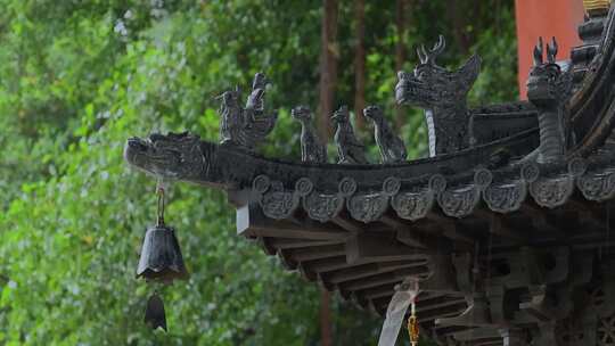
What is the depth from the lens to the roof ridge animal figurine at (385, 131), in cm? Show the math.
Edge pixels: (374, 105), (396, 162)
Physical size parallel to the image plane ≈ 24.1 cm
Size in pixels = √((396 - 374)² + (162 - 105)²) = 61 px
Focal length ≈ 2930 px
Distance = focal length · physical size / size in pixels = 2930 · 24.1 / 61 = 1157.6 cm
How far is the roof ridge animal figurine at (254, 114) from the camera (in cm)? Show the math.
Edge pixels: (256, 73), (256, 149)
Physical size parallel to the image plane ≈ 27.8 cm
Size in pixels = 149 - 73 = 76 px
Distance = focal length · physical size / size in pixels = 2930 · 27.8 / 76 = 1071.8 cm
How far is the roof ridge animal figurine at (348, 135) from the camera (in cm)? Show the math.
Edge pixels: (343, 105), (358, 164)
Physical size parallel to the image plane ≈ 23.6 cm
Size in pixels = √((358 - 343)² + (164 - 105)²) = 61 px
Distance = focal length · physical size / size in pixels = 2930 · 23.6 / 61 = 1133.6 cm
